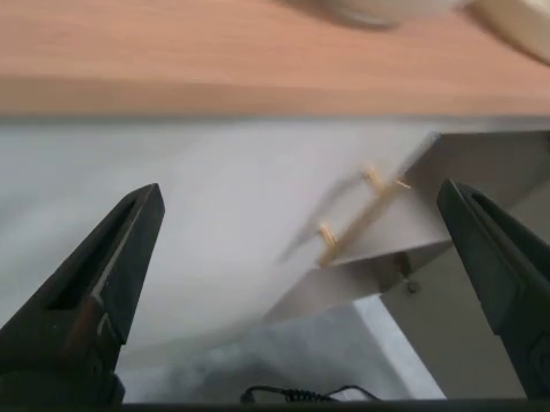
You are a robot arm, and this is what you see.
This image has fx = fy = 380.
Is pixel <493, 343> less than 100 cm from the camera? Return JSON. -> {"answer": true}
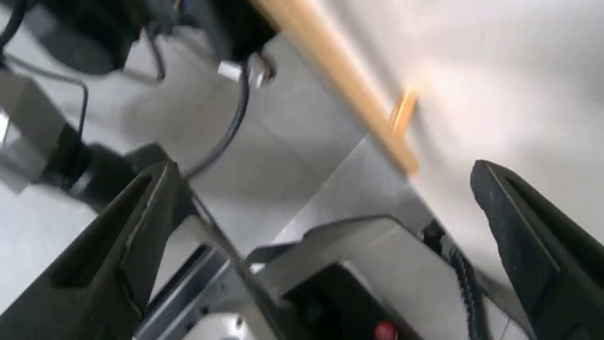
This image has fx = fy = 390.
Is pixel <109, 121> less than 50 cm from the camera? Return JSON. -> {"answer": false}
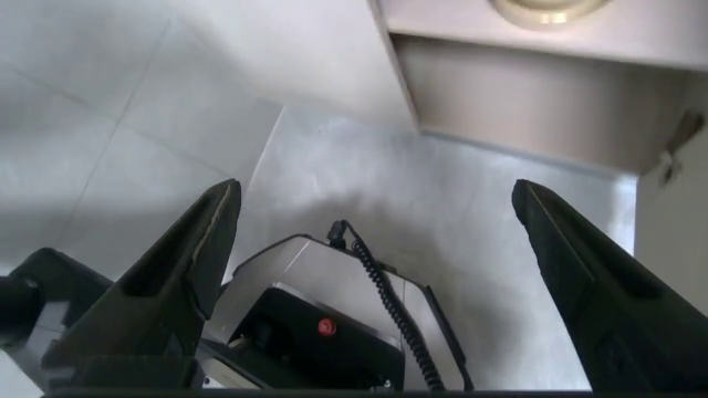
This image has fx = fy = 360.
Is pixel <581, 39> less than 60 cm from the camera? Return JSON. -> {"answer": true}
